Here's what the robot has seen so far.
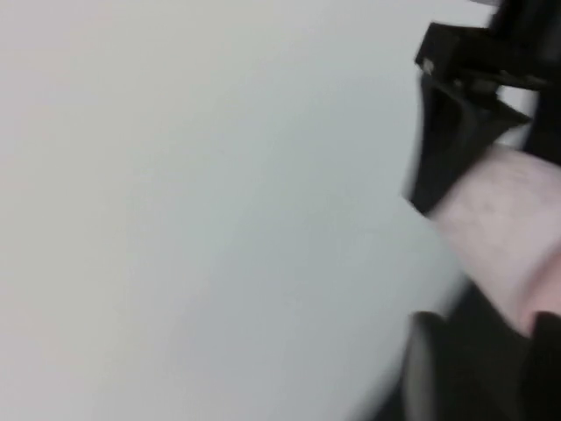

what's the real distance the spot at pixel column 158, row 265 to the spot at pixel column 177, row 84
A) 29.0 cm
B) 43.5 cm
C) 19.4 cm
C
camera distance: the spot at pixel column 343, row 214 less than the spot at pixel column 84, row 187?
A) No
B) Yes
A
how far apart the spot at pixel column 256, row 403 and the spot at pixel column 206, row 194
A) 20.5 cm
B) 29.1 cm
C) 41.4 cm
B
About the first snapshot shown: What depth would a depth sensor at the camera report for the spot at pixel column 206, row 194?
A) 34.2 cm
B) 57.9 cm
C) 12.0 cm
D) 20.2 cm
B
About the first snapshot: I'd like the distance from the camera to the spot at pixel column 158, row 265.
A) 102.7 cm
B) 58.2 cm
B
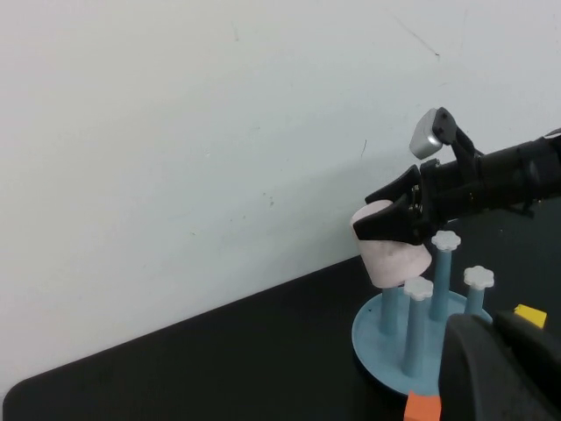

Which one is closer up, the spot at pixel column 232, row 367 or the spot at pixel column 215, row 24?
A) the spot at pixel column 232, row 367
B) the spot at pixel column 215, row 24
B
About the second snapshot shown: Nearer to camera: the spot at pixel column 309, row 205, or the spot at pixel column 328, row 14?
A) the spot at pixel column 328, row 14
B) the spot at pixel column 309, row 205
A
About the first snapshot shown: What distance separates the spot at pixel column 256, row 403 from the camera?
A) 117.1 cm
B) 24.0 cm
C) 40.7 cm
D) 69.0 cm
D
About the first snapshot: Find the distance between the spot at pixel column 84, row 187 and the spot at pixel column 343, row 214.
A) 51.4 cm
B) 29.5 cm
B
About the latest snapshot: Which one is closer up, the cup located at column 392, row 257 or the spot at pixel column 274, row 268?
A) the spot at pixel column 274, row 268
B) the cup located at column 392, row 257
B
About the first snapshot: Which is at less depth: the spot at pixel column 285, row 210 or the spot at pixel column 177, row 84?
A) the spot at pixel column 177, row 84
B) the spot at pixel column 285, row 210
A
